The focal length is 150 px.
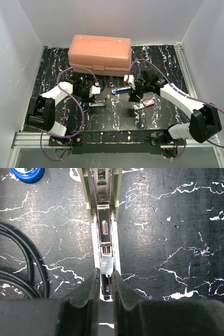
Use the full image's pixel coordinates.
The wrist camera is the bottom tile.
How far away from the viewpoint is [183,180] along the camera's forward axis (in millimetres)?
187

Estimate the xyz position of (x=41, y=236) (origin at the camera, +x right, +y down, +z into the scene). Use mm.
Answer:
(-86, -19, 183)

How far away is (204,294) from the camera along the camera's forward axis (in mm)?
195

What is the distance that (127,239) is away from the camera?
0.187 m

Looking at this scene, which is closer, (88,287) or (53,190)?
(88,287)

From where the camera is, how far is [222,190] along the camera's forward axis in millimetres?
190

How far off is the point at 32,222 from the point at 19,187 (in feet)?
0.144

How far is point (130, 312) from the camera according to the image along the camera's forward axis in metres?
0.044

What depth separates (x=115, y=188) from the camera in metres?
0.120

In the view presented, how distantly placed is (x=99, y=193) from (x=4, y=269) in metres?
0.152

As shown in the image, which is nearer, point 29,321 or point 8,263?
point 29,321

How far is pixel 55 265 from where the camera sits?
18.5cm

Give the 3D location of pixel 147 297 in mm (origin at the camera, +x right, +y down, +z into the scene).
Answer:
(45, 58, 192)

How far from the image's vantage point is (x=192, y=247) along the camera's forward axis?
191mm

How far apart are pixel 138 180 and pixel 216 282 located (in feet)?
0.532

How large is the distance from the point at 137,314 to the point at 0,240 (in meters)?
0.204

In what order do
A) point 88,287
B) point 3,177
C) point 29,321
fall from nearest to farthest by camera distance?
1. point 29,321
2. point 88,287
3. point 3,177
